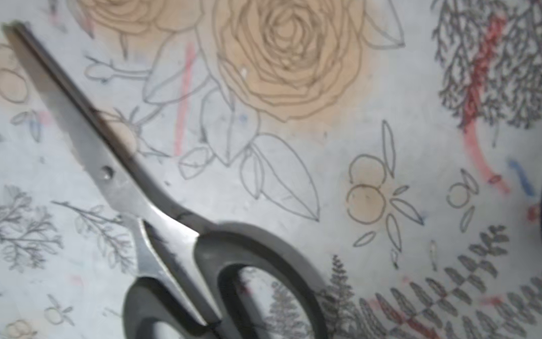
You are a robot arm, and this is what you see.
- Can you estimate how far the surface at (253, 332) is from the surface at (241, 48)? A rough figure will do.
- 7cm
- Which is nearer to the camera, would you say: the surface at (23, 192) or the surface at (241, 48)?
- The surface at (241, 48)
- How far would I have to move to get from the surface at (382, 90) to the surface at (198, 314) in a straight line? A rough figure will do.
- 8cm
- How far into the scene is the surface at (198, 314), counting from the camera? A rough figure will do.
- 11cm
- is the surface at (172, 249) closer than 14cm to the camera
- Yes
